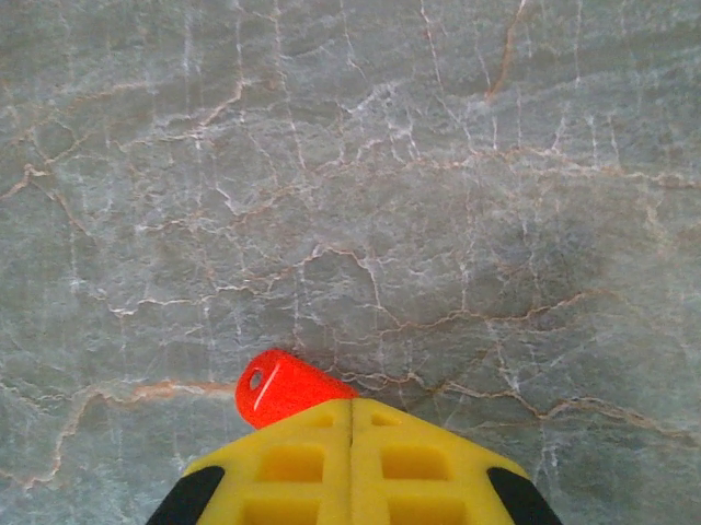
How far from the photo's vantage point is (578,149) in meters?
0.100

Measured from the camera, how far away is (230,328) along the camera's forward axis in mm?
135

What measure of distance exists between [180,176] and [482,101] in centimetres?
9.8

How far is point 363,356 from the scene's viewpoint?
0.119 metres

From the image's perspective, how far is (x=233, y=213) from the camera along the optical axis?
0.135 m

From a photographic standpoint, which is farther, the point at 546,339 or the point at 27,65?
the point at 27,65

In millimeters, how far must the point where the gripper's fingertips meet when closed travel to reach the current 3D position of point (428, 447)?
26

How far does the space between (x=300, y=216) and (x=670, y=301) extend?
0.094 meters

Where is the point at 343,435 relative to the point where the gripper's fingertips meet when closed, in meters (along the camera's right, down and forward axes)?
(-0.002, -0.005, -0.020)

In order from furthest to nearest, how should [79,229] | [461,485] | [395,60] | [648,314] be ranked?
[79,229] > [395,60] > [648,314] > [461,485]

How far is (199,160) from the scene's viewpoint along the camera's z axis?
0.460 ft

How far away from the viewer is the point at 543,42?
0.337ft

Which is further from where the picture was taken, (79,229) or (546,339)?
(79,229)

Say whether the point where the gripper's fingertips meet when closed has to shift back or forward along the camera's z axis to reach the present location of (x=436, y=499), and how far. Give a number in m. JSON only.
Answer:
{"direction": "back", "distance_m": 0.035}

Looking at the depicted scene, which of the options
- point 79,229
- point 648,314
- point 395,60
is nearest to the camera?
point 648,314

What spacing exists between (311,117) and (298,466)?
93mm

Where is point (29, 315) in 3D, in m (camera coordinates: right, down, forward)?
(-0.131, 0.023, 0.171)

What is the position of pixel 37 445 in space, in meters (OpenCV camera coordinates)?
(-0.125, 0.074, 0.168)

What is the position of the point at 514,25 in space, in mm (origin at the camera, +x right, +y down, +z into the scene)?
(40, -58, 105)

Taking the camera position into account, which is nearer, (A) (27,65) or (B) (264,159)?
(B) (264,159)

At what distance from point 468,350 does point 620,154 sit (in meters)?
0.058

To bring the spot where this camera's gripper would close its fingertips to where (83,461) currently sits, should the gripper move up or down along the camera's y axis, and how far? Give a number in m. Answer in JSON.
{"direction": "down", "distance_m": 0.040}

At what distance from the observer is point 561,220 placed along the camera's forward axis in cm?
10.1

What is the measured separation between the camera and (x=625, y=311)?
3.76 inches

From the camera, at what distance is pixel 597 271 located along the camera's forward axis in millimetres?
98

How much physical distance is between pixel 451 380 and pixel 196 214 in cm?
9.5
